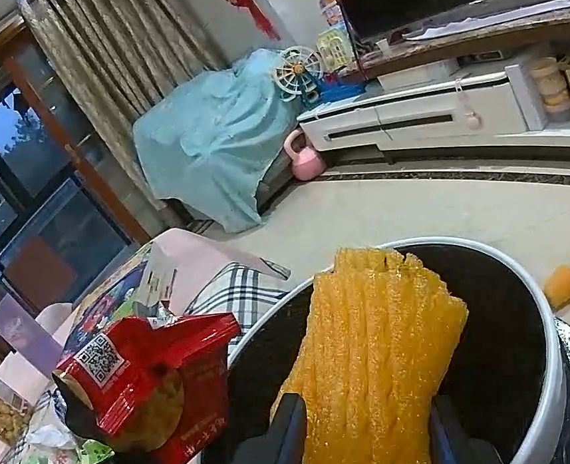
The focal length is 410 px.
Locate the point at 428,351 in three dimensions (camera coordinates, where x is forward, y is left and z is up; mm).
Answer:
(100, -37, -31)

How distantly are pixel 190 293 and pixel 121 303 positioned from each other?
0.294 ft

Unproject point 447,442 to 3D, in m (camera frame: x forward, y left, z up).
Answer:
(0.078, -0.036, -0.047)

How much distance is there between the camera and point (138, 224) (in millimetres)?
2773

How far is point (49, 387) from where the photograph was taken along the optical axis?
592mm

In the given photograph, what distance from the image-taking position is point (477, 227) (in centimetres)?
101.7

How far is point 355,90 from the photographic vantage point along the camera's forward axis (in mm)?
1586

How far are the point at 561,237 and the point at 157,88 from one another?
2.519 metres

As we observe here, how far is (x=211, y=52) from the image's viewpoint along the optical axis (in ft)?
8.781

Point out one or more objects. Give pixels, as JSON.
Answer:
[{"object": "yellow foam fruit net", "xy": [377, 369]}]

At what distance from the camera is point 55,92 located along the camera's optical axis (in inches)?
94.63

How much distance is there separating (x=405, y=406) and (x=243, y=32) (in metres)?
2.590

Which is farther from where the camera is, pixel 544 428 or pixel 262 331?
pixel 262 331

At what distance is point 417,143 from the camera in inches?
55.31

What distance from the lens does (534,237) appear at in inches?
33.39

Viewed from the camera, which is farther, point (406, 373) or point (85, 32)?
point (85, 32)

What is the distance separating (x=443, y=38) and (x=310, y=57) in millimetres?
814
